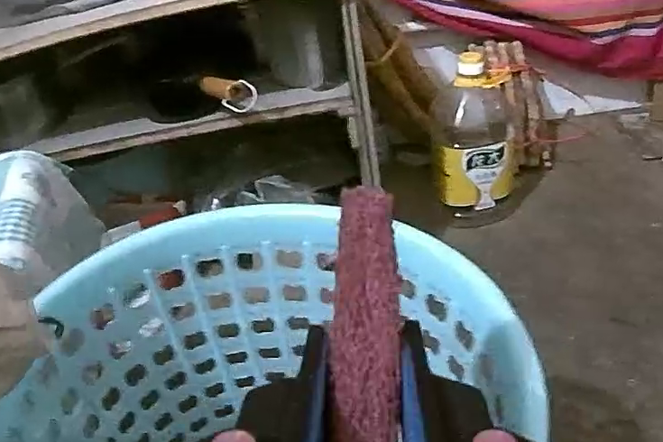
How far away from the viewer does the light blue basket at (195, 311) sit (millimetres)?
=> The depth is 319 millimetres.
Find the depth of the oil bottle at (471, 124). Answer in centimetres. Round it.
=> Roughly 102 centimetres.
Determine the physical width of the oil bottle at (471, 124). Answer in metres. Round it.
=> Something like 0.15 metres.
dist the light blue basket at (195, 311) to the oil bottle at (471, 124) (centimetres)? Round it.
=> Close to 79 centimetres.
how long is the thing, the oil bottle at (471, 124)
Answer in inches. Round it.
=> I'd guess 13 inches.
